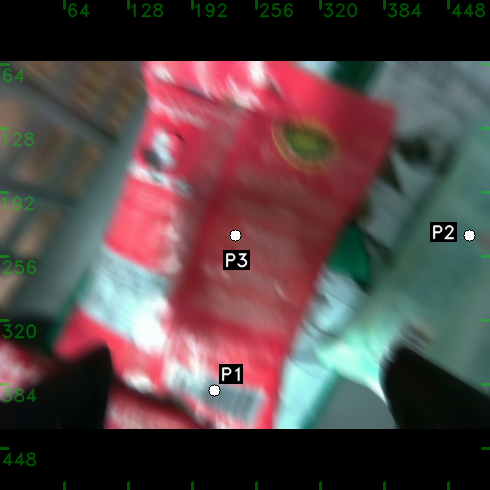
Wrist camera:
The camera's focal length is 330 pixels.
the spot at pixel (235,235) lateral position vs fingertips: left 4 millimeters
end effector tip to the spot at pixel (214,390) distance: 52 millimeters
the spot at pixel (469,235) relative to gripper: right 96 millimeters, then up 14 millimeters, then forward 58 millimeters
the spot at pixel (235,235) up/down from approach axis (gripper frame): up 17 millimeters
